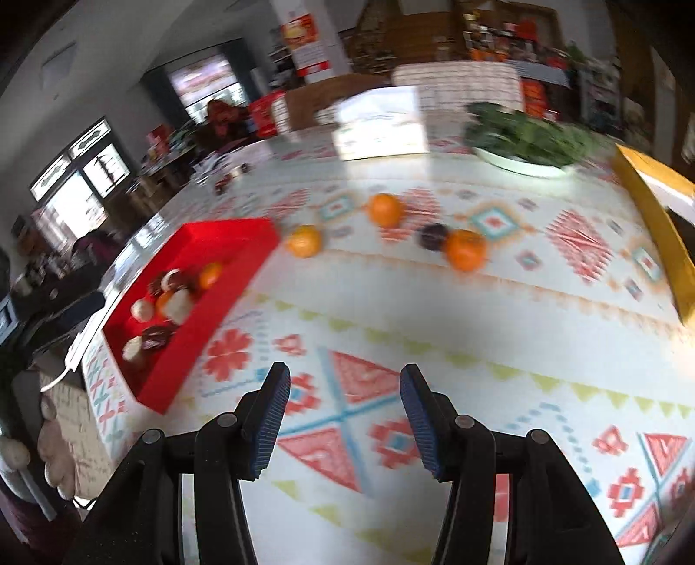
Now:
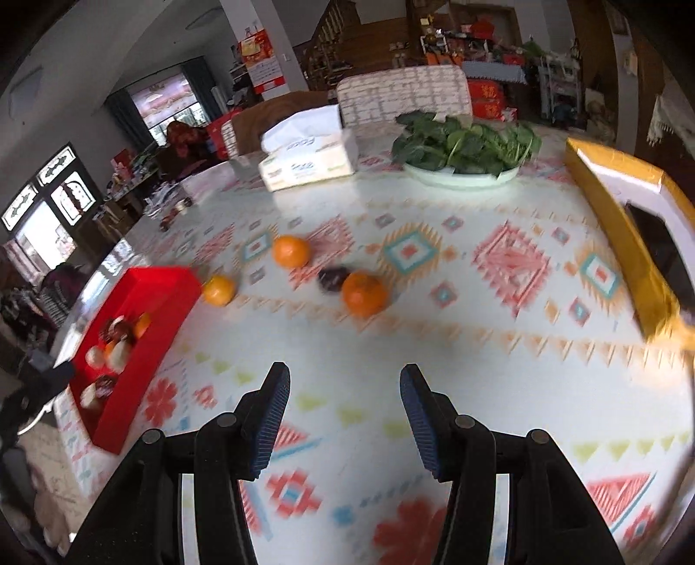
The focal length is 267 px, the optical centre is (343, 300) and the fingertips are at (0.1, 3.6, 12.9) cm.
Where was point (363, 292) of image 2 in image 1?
[470, 249]
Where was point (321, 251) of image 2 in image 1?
[409, 215]
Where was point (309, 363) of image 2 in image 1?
[413, 313]
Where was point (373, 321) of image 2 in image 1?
[473, 277]
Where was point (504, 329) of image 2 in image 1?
[580, 295]
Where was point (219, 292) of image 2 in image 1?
[306, 243]
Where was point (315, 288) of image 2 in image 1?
[412, 245]
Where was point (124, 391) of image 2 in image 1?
[183, 340]
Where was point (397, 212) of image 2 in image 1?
[475, 189]
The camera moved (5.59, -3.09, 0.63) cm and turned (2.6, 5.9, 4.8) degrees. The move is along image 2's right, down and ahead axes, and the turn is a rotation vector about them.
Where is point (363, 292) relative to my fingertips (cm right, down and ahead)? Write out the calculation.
In image 1: (470, 249)
Lens distortion: too large to triangulate
Estimated depth ≈ 18.0 cm
Right of the camera = (x - centre x) · depth / focal length = (363 - 343) · 18.0 / 267 = 1.3 cm
Down from the camera = (y - centre y) · depth / focal length = (292 - 300) · 18.0 / 267 = -0.5 cm
From the fingertips = (right, down, depth) - fingertips = (1.3, -0.5, 18.0) - (0.1, 3.6, 12.9) = (1.2, -4.1, 5.1) cm
Would the fingertips close on that exact spot? no
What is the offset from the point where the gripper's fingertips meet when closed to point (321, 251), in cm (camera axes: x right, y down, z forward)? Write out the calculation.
In image 1: (409, 215)
Lens distortion: too large to triangulate
Estimated depth ≈ 26.1 cm
Right of the camera = (x - centre x) · depth / focal length = (321 - 343) · 26.1 / 267 = -2.2 cm
Down from the camera = (y - centre y) · depth / focal length = (251 - 300) · 26.1 / 267 = -4.8 cm
From the fingertips = (right, down, depth) - fingertips = (-2.2, -4.8, 26.1) - (0.1, 3.6, 12.9) = (-2.3, -8.4, 13.2) cm
Would the fingertips close on that exact spot? no
